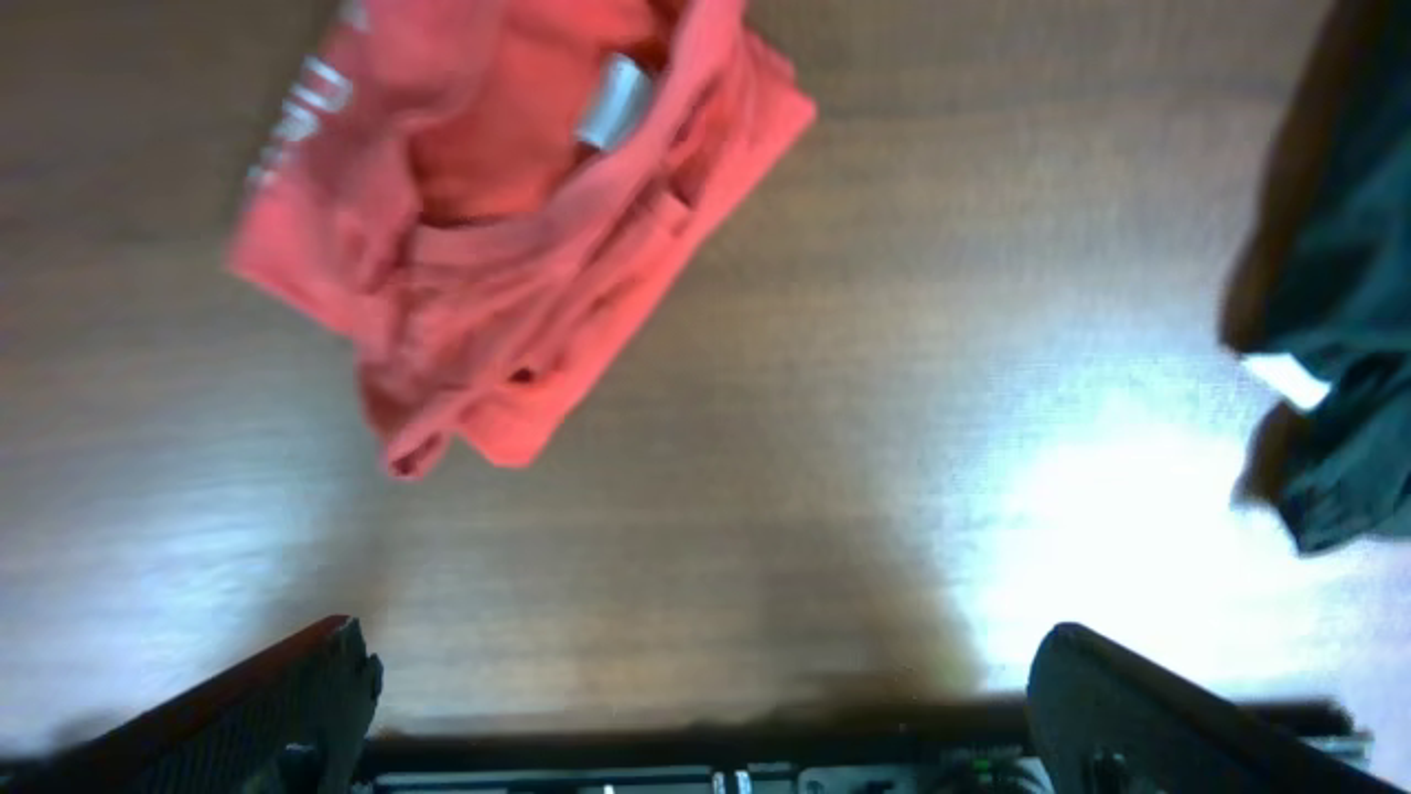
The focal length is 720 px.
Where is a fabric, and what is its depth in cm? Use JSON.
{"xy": [481, 243], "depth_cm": 26.4}
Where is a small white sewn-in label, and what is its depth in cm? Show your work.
Pixel: (625, 91)
Edge pixels: (599, 146), (635, 65)
Apparent size = √((635 − 599)² + (146 − 65)²) = 89 px
Physical size ≈ 3.3 cm
Distance = focal length × physical size ÷ apparent size = 720 × 3.3 ÷ 89 = 26.7 cm
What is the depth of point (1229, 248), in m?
0.317
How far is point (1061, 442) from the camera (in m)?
0.351
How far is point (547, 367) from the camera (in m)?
0.307
